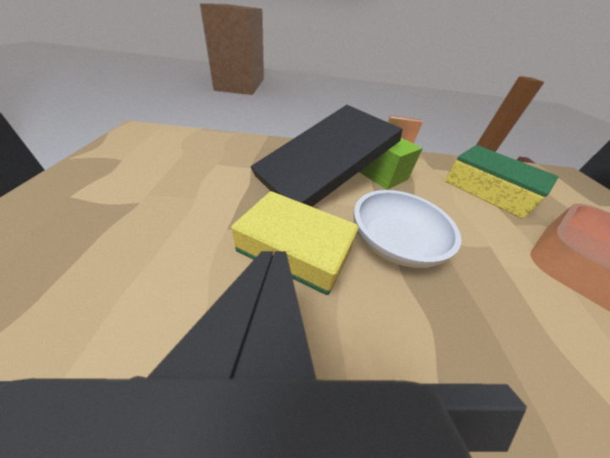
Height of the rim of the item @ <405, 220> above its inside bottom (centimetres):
2.1 cm
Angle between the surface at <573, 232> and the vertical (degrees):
89 deg
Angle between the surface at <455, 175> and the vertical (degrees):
0 deg
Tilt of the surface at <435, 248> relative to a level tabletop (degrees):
38 deg
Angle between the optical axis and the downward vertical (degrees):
46 deg
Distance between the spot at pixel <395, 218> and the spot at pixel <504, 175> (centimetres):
15.4 cm
